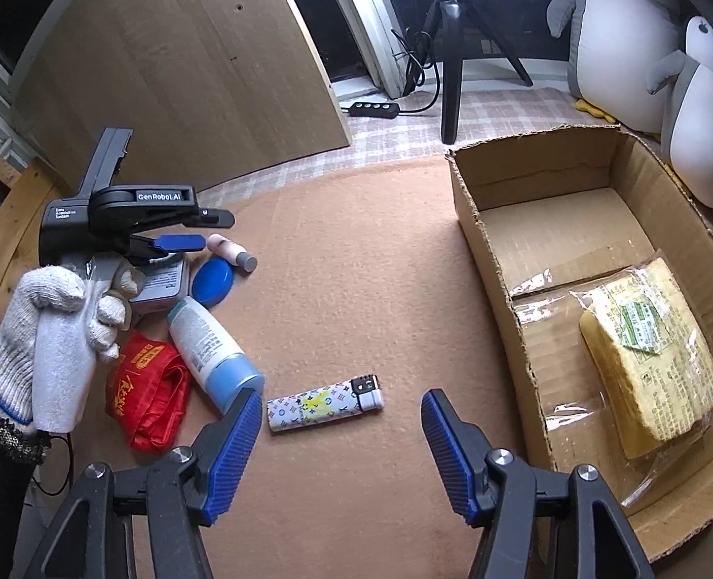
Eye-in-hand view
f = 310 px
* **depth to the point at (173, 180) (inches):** 15.8
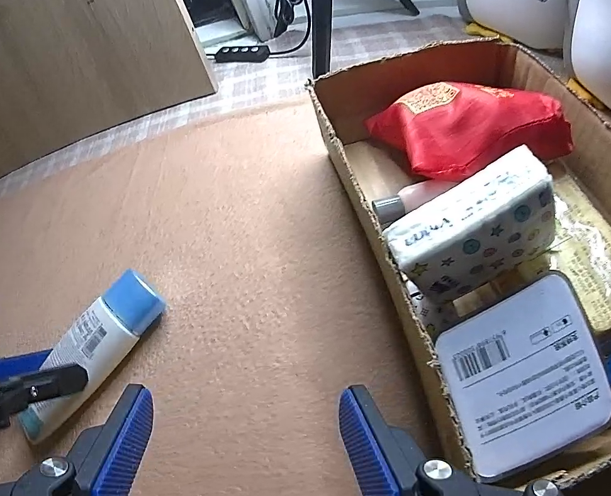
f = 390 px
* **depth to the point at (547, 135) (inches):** 7.5
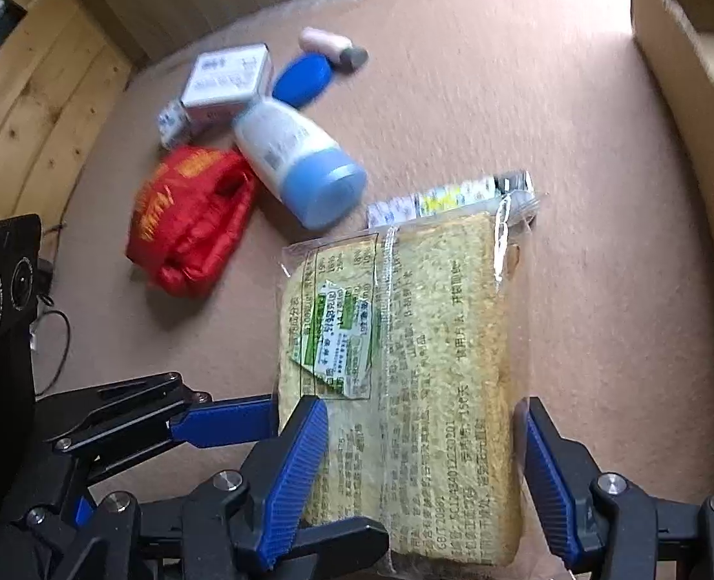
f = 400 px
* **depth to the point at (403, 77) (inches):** 9.3
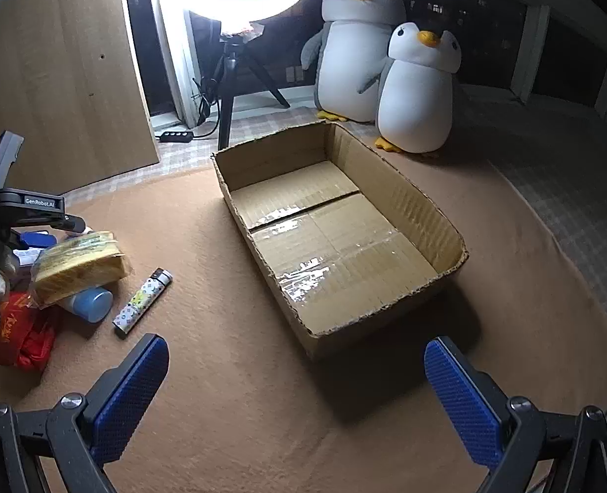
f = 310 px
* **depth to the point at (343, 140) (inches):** 15.0
